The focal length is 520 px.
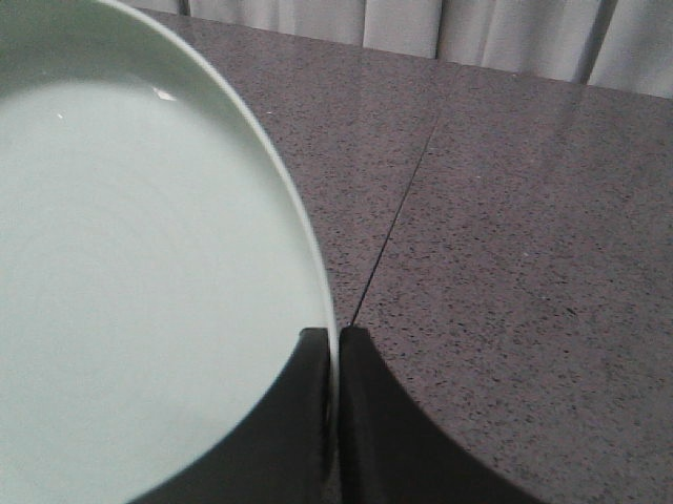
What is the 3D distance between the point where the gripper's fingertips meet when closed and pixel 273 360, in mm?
22

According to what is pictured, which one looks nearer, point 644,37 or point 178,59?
point 178,59

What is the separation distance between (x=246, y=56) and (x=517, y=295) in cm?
43.2

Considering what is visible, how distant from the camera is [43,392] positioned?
0.151 metres

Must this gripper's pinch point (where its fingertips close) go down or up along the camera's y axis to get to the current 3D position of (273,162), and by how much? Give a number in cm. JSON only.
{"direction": "up", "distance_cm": 4.7}

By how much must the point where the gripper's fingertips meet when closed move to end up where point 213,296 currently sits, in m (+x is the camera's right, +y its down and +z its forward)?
(-0.033, -0.013, 0.021)

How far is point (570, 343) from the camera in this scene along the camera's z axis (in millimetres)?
307

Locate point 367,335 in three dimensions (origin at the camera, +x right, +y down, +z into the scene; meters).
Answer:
(0.007, 0.022, 0.112)

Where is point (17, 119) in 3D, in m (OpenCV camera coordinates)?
(-0.094, -0.034, 0.154)

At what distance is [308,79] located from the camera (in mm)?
570

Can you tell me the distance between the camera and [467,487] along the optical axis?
0.061 meters

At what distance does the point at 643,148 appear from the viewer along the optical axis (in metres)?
0.487

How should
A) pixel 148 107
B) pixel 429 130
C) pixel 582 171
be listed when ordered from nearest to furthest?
pixel 148 107
pixel 582 171
pixel 429 130

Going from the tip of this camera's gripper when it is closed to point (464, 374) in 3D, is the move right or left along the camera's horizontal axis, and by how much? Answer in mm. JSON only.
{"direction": "right", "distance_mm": 71}

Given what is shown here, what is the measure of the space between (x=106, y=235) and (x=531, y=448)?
22.0cm

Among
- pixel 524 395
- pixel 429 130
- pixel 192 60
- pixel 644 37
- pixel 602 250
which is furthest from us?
pixel 644 37

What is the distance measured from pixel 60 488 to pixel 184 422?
41mm

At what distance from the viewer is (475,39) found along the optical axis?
606 millimetres

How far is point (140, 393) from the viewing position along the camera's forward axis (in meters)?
0.146

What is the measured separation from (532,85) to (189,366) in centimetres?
54.8

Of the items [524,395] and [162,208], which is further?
[524,395]

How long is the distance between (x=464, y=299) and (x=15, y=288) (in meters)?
0.250

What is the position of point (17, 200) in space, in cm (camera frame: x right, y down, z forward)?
(-9.4, -1.0, 15.5)

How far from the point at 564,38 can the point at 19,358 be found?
0.602 metres

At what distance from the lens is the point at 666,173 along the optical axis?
456 millimetres

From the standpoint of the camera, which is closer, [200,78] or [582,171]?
[200,78]

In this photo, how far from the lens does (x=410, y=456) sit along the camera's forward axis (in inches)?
2.70
